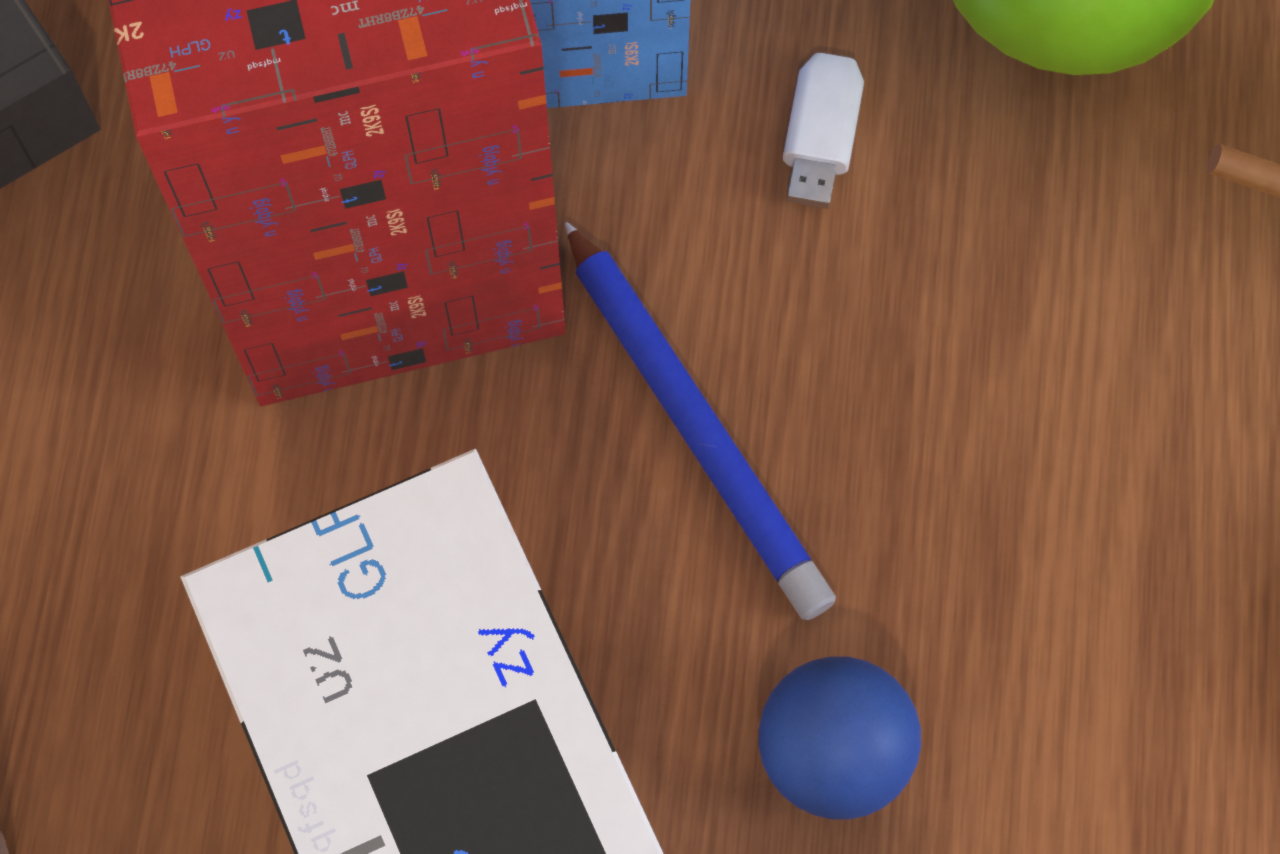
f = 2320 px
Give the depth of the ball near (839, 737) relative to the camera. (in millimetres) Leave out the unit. 563
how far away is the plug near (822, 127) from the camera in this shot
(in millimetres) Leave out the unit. 651
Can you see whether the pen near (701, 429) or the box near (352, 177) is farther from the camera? pen
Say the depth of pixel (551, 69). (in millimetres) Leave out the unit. 642
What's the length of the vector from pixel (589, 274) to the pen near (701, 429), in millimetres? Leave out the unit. 55
